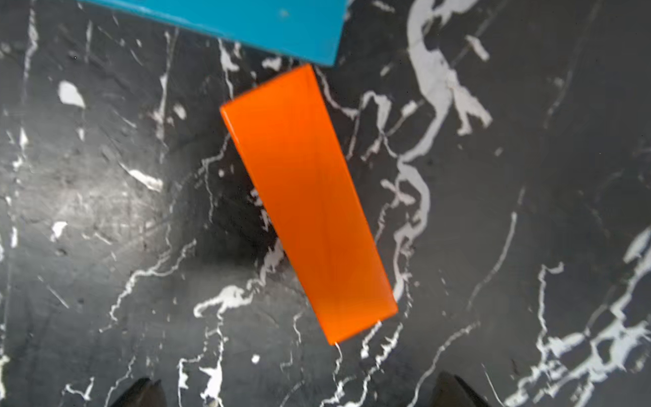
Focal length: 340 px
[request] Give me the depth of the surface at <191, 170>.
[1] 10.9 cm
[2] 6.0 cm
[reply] [1]
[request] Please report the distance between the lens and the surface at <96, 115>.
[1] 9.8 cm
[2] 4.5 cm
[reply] [1]
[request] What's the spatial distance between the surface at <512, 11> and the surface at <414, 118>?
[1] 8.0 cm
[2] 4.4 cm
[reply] [2]
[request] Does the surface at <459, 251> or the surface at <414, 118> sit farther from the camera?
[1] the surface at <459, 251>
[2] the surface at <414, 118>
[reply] [1]
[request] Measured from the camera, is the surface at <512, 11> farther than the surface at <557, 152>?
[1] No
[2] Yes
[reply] [1]
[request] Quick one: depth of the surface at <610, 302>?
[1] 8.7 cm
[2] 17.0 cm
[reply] [2]
